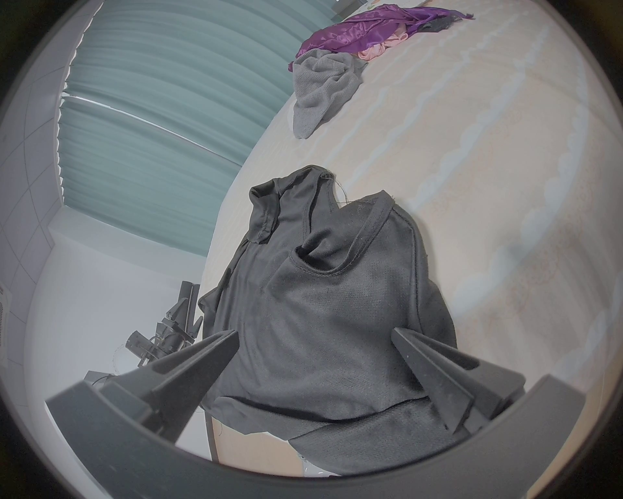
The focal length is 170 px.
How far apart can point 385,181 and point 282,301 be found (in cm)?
16.3

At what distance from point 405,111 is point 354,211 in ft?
0.457

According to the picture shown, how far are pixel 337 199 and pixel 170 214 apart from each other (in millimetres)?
2301

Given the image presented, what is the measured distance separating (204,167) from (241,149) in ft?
1.382

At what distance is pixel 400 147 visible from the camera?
137 millimetres

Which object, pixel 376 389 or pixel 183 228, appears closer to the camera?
pixel 376 389

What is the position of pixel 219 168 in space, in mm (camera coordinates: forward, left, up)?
(1426, 895, 792)

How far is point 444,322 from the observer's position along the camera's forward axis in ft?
0.251

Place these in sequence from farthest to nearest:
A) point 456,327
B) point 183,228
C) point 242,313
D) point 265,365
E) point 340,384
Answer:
1. point 183,228
2. point 242,313
3. point 265,365
4. point 340,384
5. point 456,327

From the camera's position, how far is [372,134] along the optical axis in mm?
171

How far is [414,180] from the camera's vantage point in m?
0.119

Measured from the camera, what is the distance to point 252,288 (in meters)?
0.271

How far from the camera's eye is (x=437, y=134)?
0.354ft

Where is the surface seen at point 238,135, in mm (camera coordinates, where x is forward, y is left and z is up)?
(1237, 637, 1007)

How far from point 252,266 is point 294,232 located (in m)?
0.127

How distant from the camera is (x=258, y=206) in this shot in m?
0.282

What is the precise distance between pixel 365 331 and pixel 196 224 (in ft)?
7.720

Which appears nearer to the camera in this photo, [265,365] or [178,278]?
[265,365]

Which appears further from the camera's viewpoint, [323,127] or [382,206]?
[323,127]

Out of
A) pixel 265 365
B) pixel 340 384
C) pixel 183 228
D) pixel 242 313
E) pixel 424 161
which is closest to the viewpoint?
pixel 340 384

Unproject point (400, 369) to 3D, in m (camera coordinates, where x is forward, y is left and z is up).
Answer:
(0.077, -0.051, -0.069)

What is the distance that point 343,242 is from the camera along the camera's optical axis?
0.140 metres

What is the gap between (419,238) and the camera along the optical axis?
0.332 feet
